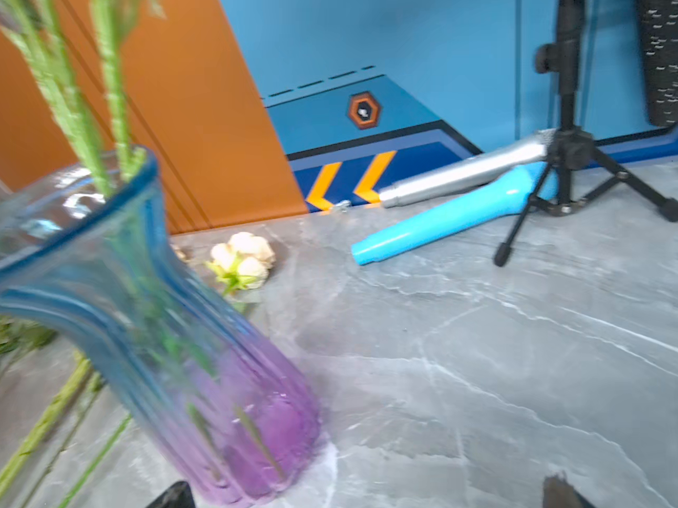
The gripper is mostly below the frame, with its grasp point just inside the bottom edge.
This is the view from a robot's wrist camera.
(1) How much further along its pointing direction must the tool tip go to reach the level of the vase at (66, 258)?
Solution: Close to 5.8 cm.
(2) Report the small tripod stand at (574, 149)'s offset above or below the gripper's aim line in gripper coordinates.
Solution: Shift 5.7 cm up.
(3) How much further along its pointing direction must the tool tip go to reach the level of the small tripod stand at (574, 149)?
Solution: Close to 28.9 cm.
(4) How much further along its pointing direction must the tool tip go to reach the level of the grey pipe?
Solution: Close to 41.2 cm.
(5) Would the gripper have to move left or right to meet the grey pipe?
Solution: I'd say right.
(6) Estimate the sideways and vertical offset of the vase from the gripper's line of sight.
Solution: 11.2 cm to the left and 4.2 cm up.
